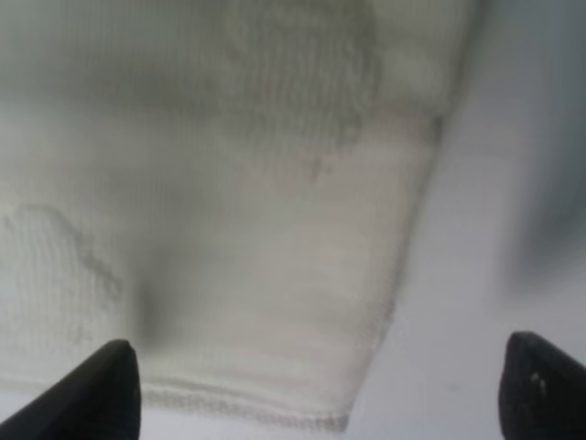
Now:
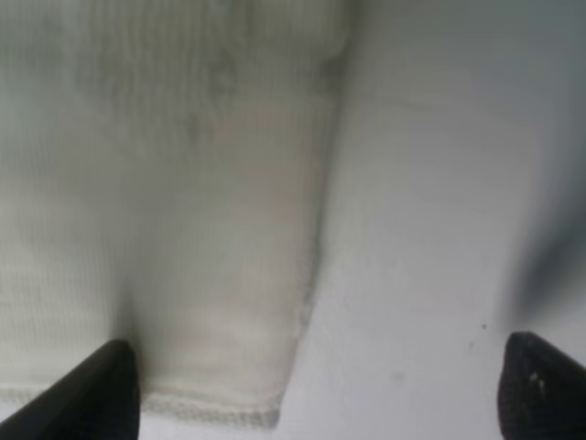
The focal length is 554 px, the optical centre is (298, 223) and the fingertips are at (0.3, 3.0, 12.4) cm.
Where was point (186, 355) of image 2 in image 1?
[265, 367]
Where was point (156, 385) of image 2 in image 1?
[241, 391]
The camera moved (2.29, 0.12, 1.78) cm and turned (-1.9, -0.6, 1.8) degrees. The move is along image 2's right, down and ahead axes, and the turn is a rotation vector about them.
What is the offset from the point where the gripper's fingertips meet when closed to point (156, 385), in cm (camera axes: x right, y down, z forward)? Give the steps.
Match in image 1: (241, 391)
Lens distortion: small
With the camera's turn undone = (241, 391) rotated by (1.9, 0.6, -1.8) degrees = (252, 373)
Shift in x = 252 − 156 = 96 px
Pixels from centre = 252 − 298 = -46 px
Depth = (focal length × move right − pixels from centre × move ahead) ÷ shift = (554 × 2.29 − (-46) × 1.78) ÷ 96 = (1268.66 − (-81.88)) ÷ 96 = 1350.54 ÷ 96 = 14.1 cm
Right of the camera = (x − centre x) × depth ÷ focal length = (156 − 298) × 14.1 ÷ 554 = -3.6 cm
Down from the camera = (y − centre y) × depth ÷ focal length = (385 − 223) × 14.1 ÷ 554 = 4.1 cm
From the fingertips = (right, down, depth) − fingertips = (-3.6, 4.1, 14.1) − (0.3, 3.0, 12.4) = (-3.9, 1.1, 1.7) cm
Would the fingertips close on that exact spot? maybe
